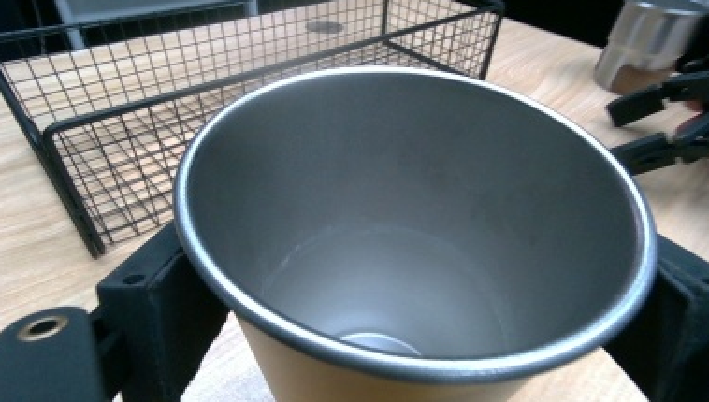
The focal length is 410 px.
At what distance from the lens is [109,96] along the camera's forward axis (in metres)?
0.34

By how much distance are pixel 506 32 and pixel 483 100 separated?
53.1cm

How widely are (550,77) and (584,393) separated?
14.11 inches

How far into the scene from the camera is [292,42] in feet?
1.55

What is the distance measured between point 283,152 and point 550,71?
450 mm

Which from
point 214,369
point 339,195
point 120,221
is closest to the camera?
point 339,195

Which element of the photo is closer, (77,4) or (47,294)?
(47,294)

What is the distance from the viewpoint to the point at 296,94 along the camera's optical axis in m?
0.09

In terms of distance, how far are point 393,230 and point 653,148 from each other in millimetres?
250

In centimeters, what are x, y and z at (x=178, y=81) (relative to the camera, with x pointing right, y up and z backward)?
(-16.5, 11.3, -37.8)

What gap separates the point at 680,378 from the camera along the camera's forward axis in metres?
0.06

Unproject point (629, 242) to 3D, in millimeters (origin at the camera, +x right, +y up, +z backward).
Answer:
(44, -7, -64)

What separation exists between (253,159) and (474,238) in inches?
2.38

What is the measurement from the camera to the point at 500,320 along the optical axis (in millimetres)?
100

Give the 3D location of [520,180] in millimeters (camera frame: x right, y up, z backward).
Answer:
(37, 5, -91)

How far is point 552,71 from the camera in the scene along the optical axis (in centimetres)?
45.1

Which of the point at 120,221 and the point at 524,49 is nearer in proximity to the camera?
the point at 120,221

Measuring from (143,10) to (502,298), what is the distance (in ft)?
5.97

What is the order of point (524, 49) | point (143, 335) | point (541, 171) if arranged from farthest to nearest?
point (524, 49)
point (541, 171)
point (143, 335)

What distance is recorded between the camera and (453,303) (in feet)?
0.40

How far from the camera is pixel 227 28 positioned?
49.6 cm

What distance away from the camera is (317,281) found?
129 millimetres

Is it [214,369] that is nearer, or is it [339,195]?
[339,195]
